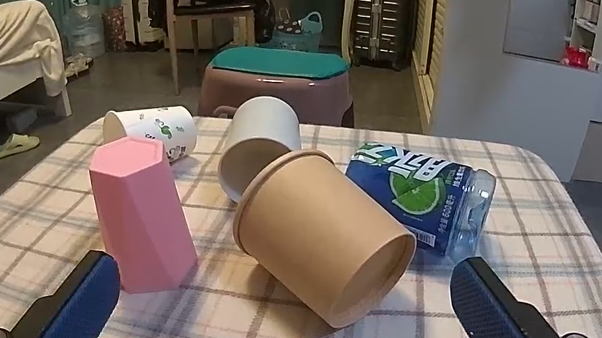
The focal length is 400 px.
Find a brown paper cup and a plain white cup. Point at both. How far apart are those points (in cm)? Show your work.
Brown paper cup: pixel (303, 218), depth ≈ 22.1 cm
Plain white cup: pixel (263, 128), depth ≈ 33.0 cm
Difference in the image plane ≈ 6.1 cm
Depth difference = 33.0 - 22.1 = 10.9 cm
Distance = √(difference in the image plane² + depth difference²) = √(6.1² + 10.9²) = 12.5 cm
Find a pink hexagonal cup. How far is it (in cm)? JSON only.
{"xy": [145, 233], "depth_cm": 23.3}
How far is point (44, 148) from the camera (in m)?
1.456
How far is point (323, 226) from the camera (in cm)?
21.5
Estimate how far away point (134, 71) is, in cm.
236.2
